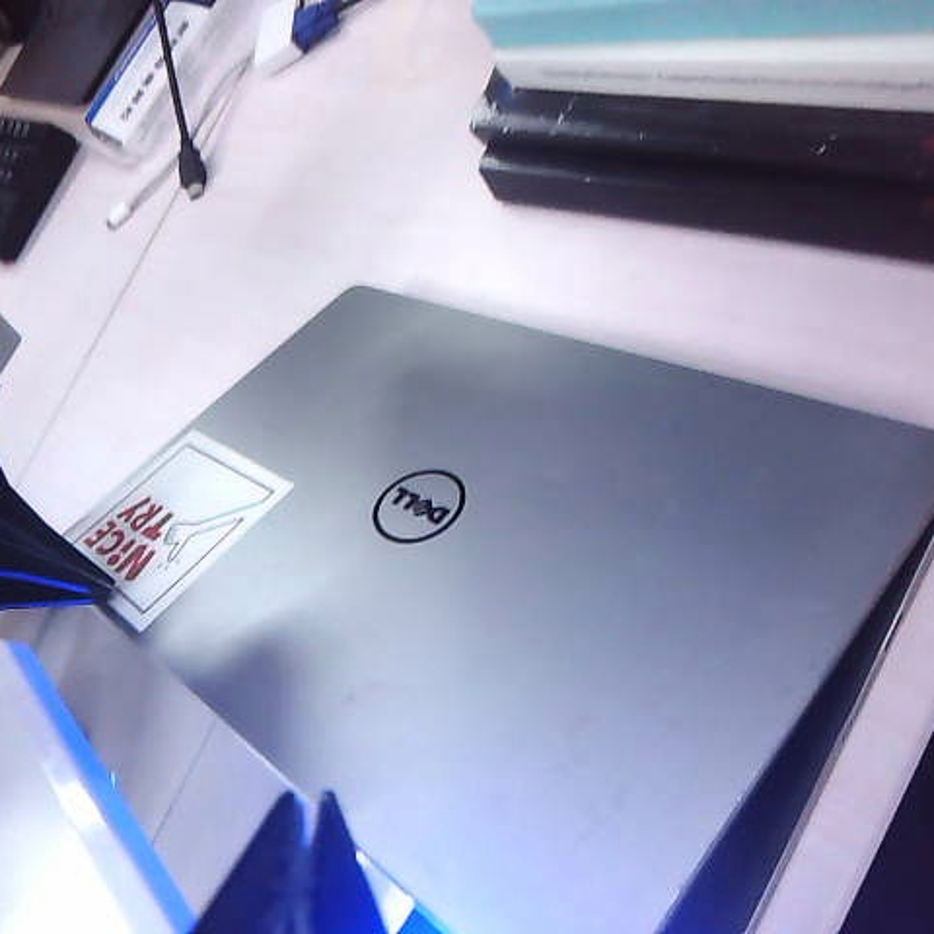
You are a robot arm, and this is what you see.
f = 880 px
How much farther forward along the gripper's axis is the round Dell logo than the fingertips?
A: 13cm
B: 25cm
B: 25cm
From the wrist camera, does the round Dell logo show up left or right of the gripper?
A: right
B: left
A: right
